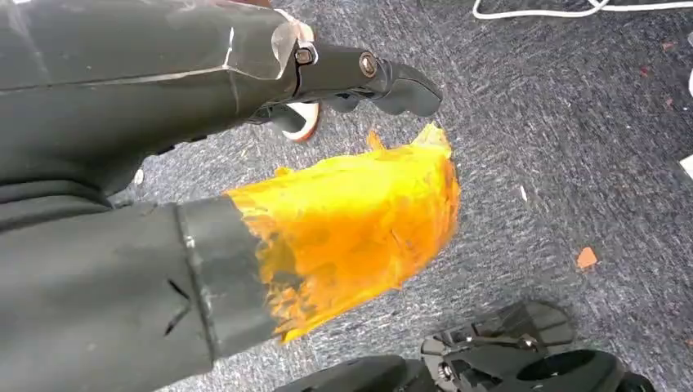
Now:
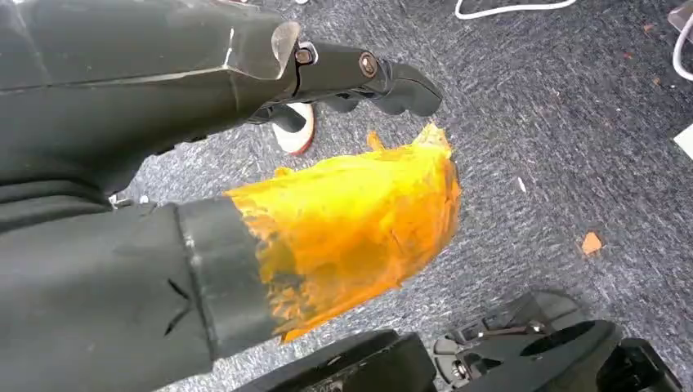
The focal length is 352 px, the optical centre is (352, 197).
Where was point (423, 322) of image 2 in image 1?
[413, 321]
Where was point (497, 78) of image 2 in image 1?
[509, 83]
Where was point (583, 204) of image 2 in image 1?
[583, 219]
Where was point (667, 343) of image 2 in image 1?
[650, 361]
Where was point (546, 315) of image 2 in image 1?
[535, 325]
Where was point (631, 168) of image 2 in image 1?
[634, 187]
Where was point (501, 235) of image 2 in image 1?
[498, 242]
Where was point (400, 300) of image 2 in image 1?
[391, 297]
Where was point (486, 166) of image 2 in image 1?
[490, 171]
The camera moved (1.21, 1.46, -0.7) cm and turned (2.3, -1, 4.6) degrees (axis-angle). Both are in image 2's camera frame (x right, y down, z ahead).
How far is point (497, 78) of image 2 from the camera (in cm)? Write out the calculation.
Match in image 1: (509, 83)
Lens distortion: small
Without the rotation = (509, 83) rotated by (-2.3, 1, -4.6) degrees = (505, 85)
Parallax in x = 505 - 497 = 8 px, too small to triangulate
Depth by eye: about 63.1 cm
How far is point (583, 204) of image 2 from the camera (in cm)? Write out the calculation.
Match in image 1: (583, 219)
Lens distortion: small
Without the rotation = (583, 219) rotated by (-2.3, 1, -4.6) degrees = (594, 214)
Parallax in x = 594 - 583 = 11 px
Pixels from centre = 594 - 352 = 242 px
Depth = (focal length * move right - pixels from centre * move ahead) / parallax = (352 * 1.21 - 242 * (-0.7)) / 11 = (425.92 - (-169.4)) / 11 = 595.32 / 11 = 54.1 cm
